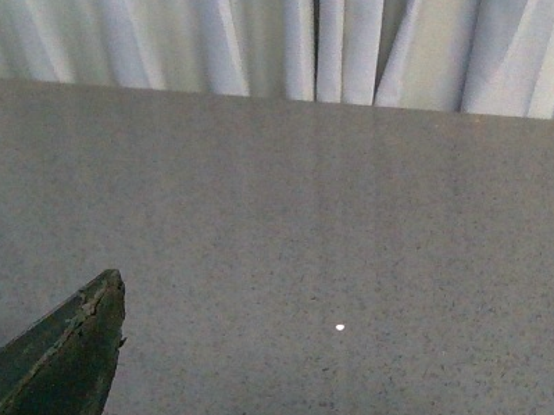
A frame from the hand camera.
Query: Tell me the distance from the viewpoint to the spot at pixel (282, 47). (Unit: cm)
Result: Maybe 67.7 cm.
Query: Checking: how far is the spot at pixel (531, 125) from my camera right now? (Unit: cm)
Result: Looks like 61.2 cm.
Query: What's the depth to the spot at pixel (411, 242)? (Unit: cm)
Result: Around 46.7 cm.
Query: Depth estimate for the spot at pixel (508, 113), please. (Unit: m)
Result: Around 0.622 m.
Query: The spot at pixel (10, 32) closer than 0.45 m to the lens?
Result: No
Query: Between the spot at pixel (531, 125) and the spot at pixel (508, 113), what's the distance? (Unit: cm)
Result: About 2.9 cm apart.
